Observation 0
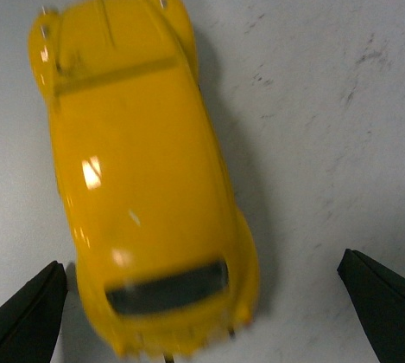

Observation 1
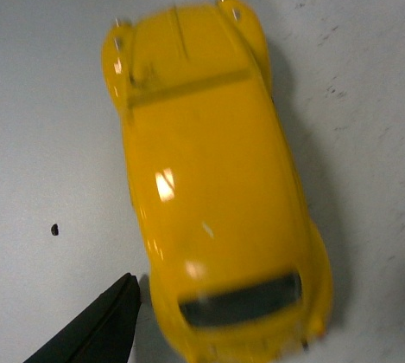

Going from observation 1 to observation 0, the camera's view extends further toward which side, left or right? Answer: right
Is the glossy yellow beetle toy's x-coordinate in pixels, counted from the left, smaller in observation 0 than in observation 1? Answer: yes
